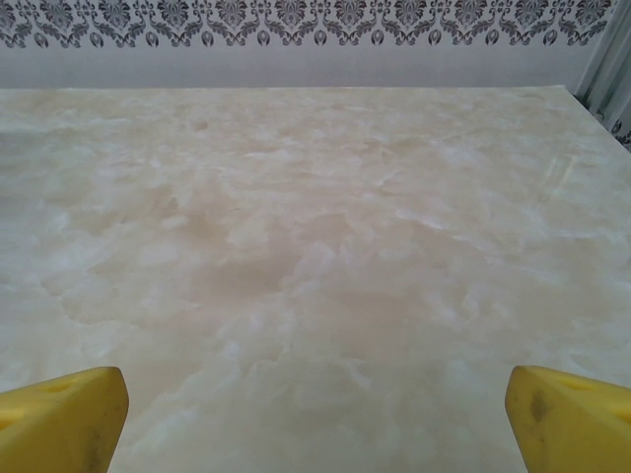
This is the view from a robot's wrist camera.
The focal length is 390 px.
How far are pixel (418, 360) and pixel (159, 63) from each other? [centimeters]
roughly 40.8 cm
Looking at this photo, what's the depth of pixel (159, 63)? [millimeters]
roughly 422 mm
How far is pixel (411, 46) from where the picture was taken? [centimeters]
roughly 40.7 cm
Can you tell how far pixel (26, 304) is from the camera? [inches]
roughly 8.6 in
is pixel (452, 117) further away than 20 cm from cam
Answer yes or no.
yes
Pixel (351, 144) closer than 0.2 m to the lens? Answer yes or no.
no
